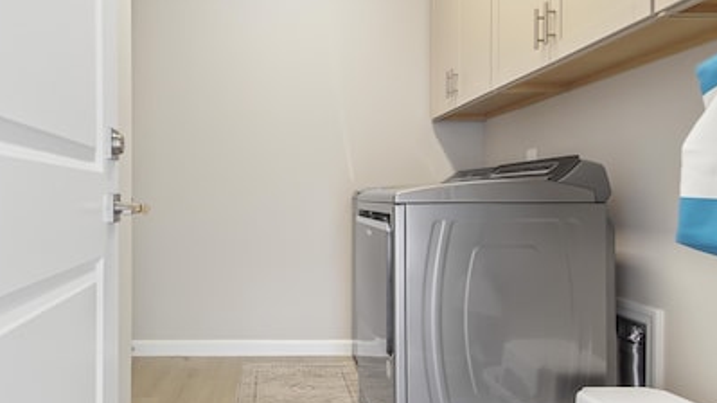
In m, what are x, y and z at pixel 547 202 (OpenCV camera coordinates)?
(0.55, 0.00, 1.81)

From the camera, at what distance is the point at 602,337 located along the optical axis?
183cm

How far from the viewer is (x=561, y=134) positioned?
7.91 feet

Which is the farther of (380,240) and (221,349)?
(221,349)

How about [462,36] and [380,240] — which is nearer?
[380,240]

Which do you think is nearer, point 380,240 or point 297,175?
point 380,240

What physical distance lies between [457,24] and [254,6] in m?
1.10

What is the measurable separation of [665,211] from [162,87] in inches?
93.1

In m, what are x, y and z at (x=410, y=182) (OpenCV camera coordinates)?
(0.27, -0.10, 3.24)

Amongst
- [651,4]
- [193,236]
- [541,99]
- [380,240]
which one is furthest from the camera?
[193,236]

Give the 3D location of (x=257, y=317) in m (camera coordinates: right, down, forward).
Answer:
(-0.56, 0.64, 3.09)

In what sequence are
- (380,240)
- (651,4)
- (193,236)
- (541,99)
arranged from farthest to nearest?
(193,236) → (541,99) → (380,240) → (651,4)

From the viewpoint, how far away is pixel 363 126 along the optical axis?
3.17 metres

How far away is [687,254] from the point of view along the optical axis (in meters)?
1.69

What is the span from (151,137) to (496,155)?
1.82 metres

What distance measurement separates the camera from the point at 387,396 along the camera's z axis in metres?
1.86

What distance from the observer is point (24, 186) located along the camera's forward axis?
24.9 inches

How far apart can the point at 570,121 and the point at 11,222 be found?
2125 millimetres

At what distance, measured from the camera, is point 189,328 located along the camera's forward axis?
9.92 feet

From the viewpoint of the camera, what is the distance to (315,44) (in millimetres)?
3127

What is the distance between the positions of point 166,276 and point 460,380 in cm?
184

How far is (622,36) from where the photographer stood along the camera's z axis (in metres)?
1.55

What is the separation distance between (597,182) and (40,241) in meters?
1.61
